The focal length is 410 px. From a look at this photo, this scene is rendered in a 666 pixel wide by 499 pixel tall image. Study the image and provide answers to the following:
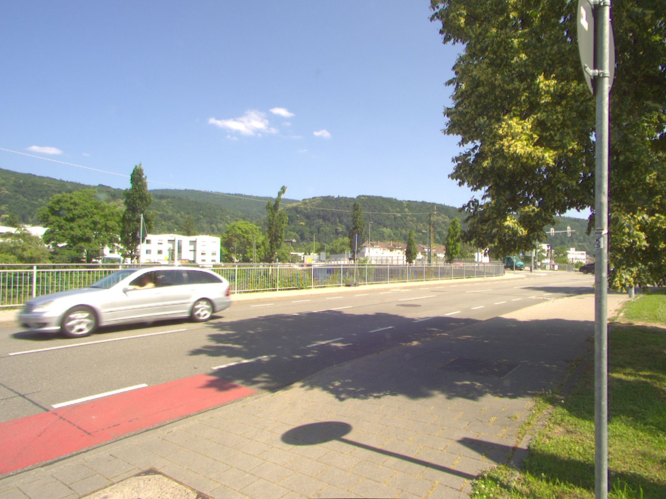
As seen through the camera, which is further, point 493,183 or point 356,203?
point 356,203

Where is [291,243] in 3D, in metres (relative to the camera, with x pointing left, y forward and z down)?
(4.45, 45.50, -0.68)

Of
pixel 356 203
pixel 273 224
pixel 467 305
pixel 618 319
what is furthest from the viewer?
pixel 356 203

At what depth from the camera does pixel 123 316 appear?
29.7 ft

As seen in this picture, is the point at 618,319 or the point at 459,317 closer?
the point at 618,319

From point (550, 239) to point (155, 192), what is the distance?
16.9 meters

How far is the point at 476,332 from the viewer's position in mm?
8143

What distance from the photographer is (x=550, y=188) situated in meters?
3.81

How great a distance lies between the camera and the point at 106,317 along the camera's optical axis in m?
8.76

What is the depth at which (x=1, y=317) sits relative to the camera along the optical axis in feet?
35.7

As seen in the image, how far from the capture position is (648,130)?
4.05 m

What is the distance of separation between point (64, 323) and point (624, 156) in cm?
972

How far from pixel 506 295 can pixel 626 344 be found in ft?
43.8

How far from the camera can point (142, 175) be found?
1716 centimetres

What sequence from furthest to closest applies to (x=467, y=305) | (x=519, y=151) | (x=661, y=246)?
(x=467, y=305) > (x=661, y=246) > (x=519, y=151)

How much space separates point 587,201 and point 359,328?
6.20m

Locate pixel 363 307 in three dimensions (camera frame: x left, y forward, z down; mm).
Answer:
(-1020, 13497, 1862)

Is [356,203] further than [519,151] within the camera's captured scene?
Yes

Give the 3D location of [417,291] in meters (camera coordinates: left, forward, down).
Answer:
(-4.51, 21.44, 2.17)

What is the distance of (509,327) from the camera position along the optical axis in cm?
875

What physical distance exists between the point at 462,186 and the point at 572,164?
1.10m

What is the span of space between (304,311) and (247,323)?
2.88 m

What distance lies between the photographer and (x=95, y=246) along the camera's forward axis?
82.2m
